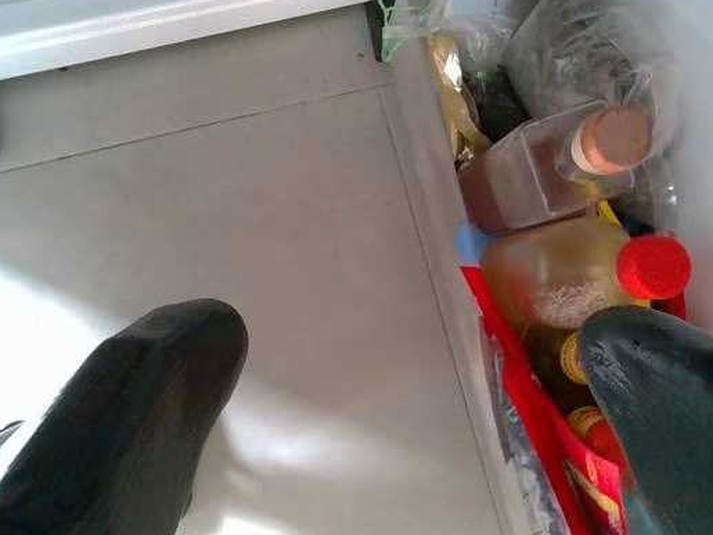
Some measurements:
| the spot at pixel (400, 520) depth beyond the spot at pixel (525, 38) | 180 millimetres |
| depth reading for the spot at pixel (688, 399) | 74 millimetres |
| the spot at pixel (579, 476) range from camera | 384 millimetres |
